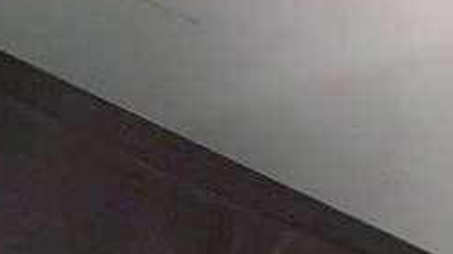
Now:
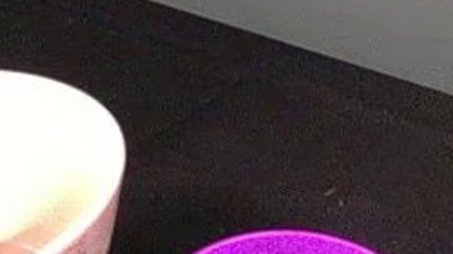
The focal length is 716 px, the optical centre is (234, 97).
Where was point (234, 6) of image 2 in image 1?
out of view
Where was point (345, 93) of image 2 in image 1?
out of view
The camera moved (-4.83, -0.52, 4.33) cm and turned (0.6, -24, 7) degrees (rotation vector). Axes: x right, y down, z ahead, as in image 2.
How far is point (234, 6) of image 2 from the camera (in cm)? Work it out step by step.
In image 1: out of view, so can't triangulate
Depth by eye ≈ 87.9 cm
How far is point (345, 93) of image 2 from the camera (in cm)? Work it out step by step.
In image 1: out of view, so can't triangulate
Depth by eye ≈ 40.3 cm
